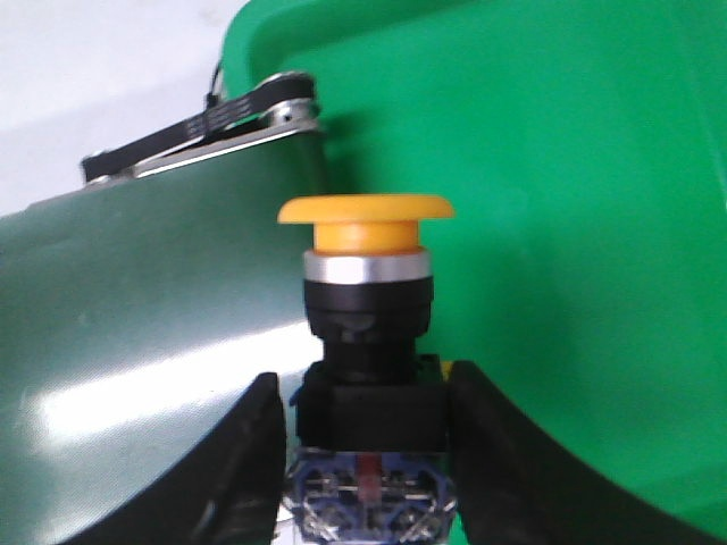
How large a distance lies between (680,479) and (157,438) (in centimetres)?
24.9

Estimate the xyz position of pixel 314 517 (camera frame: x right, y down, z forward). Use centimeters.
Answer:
(-0.9, 4.9, 10.8)

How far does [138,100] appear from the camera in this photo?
1.031ft

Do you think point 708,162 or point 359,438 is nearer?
point 359,438

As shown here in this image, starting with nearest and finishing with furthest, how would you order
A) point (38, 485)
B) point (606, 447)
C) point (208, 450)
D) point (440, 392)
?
1. point (208, 450)
2. point (440, 392)
3. point (38, 485)
4. point (606, 447)

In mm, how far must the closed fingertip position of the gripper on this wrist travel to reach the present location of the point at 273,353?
116

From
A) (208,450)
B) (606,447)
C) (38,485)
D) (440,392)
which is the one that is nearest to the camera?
(208,450)

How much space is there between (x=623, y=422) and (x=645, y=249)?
3.49 inches

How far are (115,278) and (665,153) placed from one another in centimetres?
27.4

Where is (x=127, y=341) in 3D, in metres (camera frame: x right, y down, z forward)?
(-0.094, 0.033, 0.229)

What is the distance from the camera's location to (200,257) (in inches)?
9.09

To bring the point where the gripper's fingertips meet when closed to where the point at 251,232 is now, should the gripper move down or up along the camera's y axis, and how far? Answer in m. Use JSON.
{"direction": "up", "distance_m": 0.043}

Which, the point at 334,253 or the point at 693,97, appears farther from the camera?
the point at 693,97

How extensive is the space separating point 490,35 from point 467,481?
263 millimetres

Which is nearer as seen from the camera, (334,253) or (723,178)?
(334,253)

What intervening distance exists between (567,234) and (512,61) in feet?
0.317

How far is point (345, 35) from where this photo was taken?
0.306m

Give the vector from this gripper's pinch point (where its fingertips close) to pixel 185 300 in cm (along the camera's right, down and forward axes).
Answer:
(-7.4, -1.5, 11.3)

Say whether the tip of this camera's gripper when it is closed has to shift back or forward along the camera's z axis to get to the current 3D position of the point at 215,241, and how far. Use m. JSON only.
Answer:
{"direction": "forward", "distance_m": 0.115}

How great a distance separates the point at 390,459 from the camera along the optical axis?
10.6 cm

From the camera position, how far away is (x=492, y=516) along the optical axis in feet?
0.277

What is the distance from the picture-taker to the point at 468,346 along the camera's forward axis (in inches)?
11.33

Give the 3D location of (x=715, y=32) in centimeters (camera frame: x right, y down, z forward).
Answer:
(18.2, -11.7, 28.9)

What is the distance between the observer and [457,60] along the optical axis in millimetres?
302

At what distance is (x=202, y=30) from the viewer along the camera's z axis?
12.48 inches

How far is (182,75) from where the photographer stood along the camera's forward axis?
31.5cm

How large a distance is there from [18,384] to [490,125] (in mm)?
251
